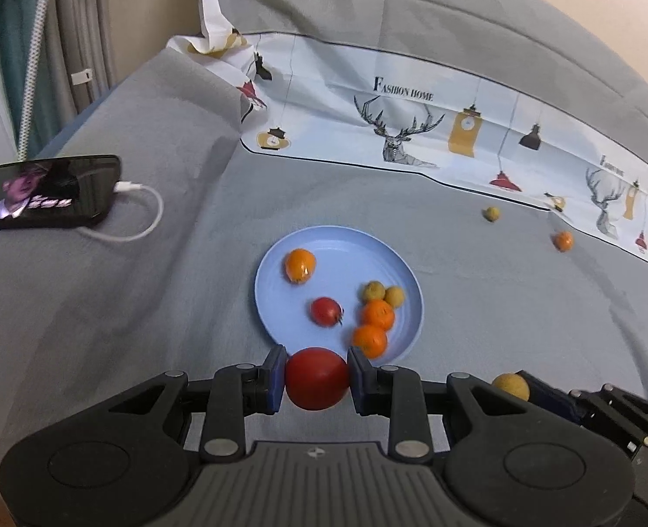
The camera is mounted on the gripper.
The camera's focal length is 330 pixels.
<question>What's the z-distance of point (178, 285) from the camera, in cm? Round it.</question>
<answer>34 cm</answer>
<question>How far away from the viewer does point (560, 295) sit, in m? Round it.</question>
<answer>0.45 m</answer>
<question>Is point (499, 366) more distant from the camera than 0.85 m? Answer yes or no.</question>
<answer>no</answer>
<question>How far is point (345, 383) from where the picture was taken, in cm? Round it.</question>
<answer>13 cm</answer>
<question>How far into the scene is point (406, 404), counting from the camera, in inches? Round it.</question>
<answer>3 in</answer>
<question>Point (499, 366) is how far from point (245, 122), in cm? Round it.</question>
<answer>54 cm</answer>
